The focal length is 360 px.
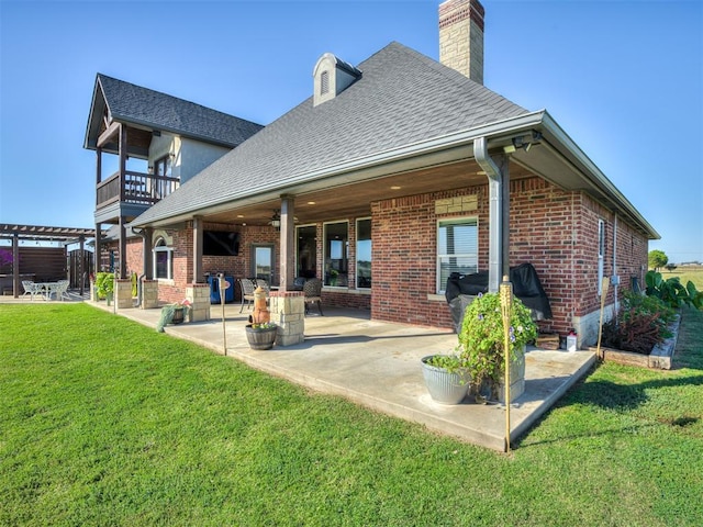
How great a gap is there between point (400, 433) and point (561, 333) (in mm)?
4065

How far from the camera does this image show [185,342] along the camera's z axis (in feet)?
22.9

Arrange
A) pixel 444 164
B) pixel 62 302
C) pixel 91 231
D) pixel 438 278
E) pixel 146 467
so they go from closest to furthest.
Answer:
pixel 146 467
pixel 444 164
pixel 438 278
pixel 62 302
pixel 91 231

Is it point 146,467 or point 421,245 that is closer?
point 146,467

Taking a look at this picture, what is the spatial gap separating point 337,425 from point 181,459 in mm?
1313

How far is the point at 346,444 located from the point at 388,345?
3.05 meters

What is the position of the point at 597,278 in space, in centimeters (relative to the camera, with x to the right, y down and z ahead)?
(479, 29, 710)

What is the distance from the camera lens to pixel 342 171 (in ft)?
16.7

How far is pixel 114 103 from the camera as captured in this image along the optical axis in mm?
13445

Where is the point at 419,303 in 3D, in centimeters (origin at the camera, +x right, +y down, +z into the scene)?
(143, 85, 768)

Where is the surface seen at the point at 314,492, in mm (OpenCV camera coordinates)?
(-249, 1550, 2465)

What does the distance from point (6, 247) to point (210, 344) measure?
65.6 feet

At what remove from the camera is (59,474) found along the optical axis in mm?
2727

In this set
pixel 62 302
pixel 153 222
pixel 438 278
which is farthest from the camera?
pixel 62 302

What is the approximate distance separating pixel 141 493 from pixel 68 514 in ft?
1.30

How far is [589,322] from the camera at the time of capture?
636 cm

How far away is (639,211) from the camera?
9.20 m

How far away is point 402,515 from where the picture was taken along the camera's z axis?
223cm

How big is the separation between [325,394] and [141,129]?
45.8 ft

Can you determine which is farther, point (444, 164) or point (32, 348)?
point (32, 348)

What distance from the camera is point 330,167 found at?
5281mm

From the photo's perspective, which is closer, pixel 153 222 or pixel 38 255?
pixel 153 222

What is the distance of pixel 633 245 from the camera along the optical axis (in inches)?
454
